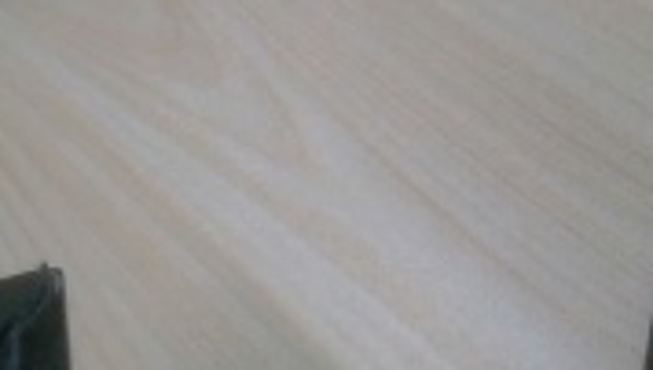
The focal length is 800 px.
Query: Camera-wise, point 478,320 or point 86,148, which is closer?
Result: Closer: point 478,320
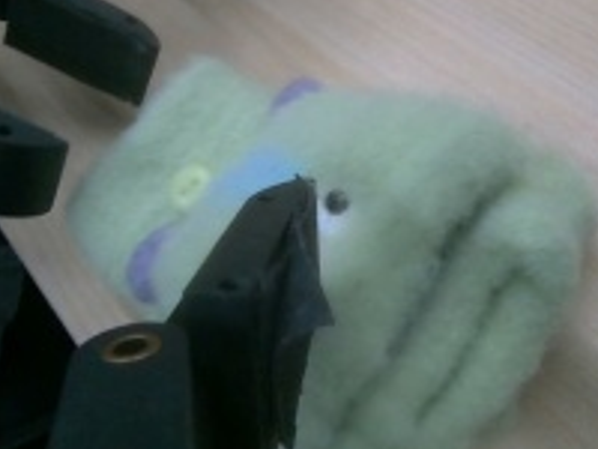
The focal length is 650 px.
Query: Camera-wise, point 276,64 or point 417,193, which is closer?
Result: Closer: point 417,193
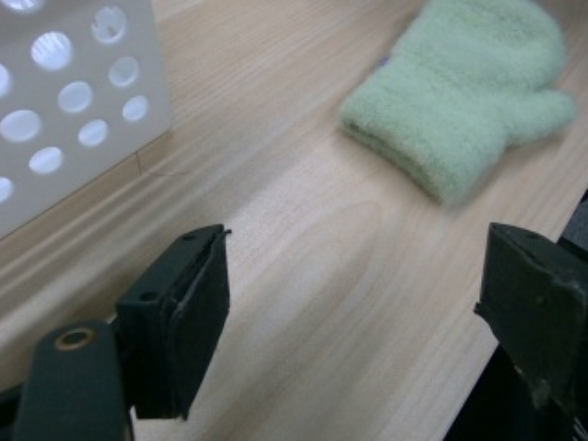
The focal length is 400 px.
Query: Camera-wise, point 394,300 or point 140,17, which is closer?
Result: Closer: point 140,17
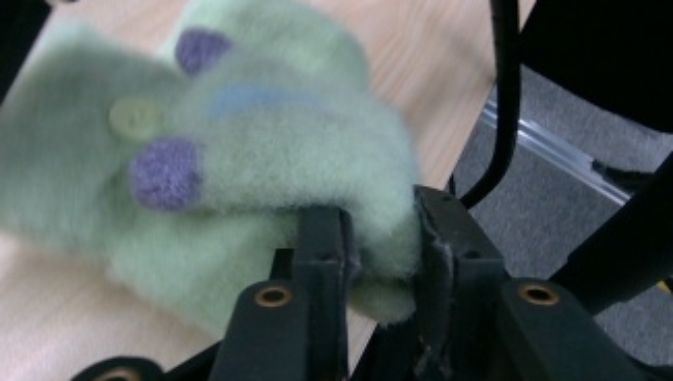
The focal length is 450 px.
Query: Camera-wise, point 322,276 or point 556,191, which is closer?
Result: Closer: point 322,276
